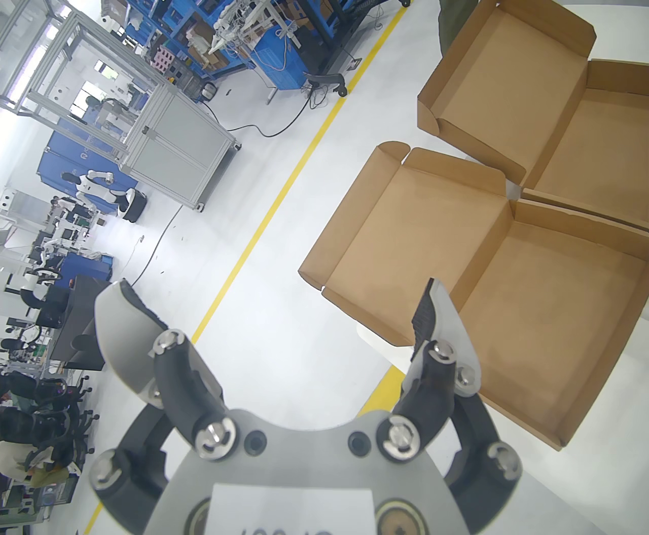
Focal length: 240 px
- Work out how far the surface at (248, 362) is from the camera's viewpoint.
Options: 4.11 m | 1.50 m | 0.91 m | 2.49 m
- 1.50 m
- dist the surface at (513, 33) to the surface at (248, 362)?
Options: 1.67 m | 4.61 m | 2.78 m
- 1.67 m
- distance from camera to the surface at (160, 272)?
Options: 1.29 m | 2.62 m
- 2.62 m
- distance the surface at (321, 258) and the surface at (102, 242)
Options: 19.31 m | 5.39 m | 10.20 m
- 5.39 m
